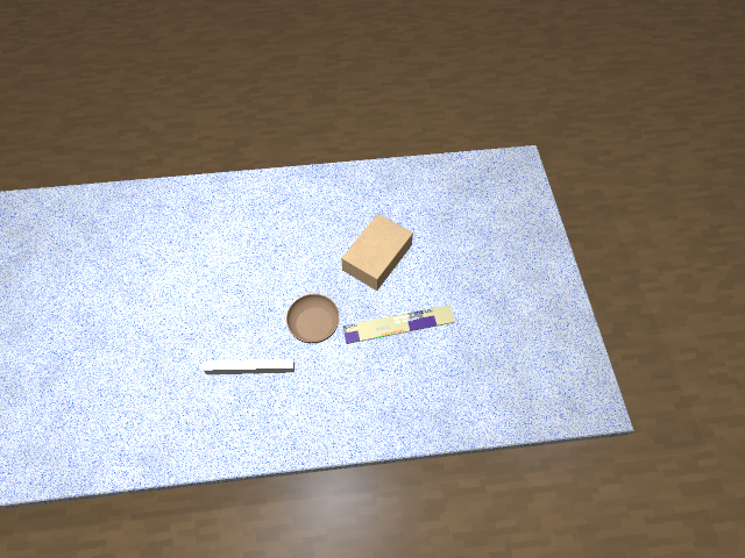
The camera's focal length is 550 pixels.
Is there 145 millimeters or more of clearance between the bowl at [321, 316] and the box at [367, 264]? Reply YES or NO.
NO
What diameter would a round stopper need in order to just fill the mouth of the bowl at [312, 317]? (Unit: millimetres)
~86 millimeters
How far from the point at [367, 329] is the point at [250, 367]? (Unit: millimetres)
~203 millimeters
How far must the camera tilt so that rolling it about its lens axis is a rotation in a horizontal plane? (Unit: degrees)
~29 deg
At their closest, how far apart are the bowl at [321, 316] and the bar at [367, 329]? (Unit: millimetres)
~14 millimeters
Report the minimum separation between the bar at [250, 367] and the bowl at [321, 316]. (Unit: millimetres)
~32 millimeters
